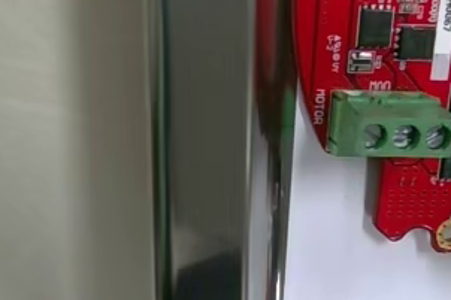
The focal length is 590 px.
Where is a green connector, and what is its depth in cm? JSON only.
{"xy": [393, 124], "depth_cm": 10.5}
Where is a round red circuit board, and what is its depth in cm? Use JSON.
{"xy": [417, 3], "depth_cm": 10.3}
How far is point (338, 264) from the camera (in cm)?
12.4
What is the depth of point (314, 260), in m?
0.123
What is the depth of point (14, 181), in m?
0.100
